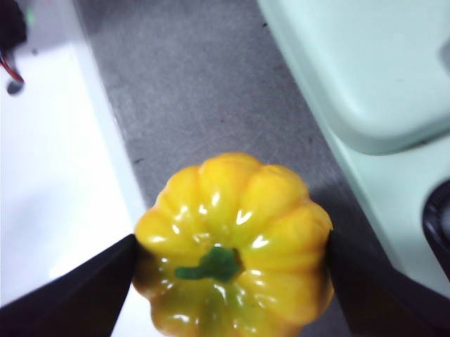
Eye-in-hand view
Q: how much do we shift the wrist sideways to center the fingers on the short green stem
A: Left by 0.5 cm.
